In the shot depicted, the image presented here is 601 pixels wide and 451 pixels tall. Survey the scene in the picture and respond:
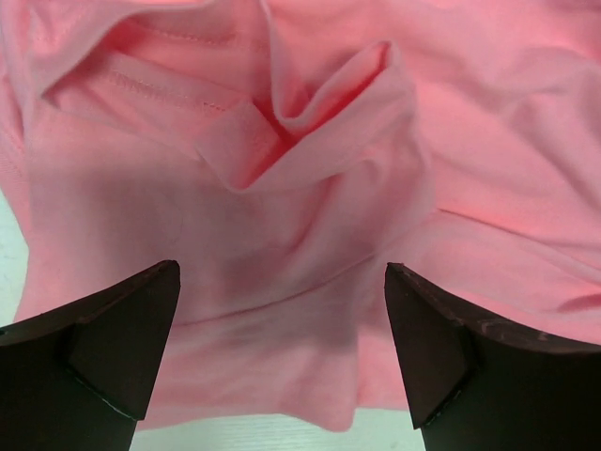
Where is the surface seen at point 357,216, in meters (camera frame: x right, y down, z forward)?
(0.030, -0.006, 0.175)

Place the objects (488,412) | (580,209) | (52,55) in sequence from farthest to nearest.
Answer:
(580,209) → (52,55) → (488,412)

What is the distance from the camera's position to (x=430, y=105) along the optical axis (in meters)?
0.154

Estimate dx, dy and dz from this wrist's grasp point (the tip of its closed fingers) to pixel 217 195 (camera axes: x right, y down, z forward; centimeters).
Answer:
(-2.9, -3.2, 1.7)

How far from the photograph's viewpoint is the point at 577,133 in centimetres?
16.2

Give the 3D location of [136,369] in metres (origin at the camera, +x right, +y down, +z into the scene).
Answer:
(-0.048, 0.043, 0.112)

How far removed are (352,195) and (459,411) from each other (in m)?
0.105

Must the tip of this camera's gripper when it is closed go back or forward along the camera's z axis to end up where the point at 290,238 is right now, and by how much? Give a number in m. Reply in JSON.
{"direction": "forward", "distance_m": 0.029}

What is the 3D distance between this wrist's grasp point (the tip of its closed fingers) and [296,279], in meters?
0.041

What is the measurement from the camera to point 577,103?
0.513 ft

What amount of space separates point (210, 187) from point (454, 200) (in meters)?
0.113

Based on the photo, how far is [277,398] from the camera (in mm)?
225

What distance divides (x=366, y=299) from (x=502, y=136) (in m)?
0.101

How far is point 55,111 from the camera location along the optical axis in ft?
0.482

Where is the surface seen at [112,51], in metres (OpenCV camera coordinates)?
(-0.068, -0.067, 0.137)

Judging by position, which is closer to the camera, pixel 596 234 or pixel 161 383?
pixel 596 234

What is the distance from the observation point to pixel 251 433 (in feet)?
0.783

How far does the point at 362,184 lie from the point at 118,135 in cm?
10.7

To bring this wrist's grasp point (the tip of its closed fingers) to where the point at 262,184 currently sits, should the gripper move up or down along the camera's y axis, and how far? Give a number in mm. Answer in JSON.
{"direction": "up", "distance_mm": 36}

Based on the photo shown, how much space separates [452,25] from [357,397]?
8.06 inches

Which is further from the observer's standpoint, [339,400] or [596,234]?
[339,400]

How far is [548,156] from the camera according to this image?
0.166m

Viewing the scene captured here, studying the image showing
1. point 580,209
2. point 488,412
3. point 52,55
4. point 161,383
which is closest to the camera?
point 488,412

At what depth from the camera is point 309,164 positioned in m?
0.159

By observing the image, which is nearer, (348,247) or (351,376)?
(348,247)

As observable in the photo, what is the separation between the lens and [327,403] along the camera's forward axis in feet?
0.752

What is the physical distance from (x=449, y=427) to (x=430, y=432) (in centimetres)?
1.5
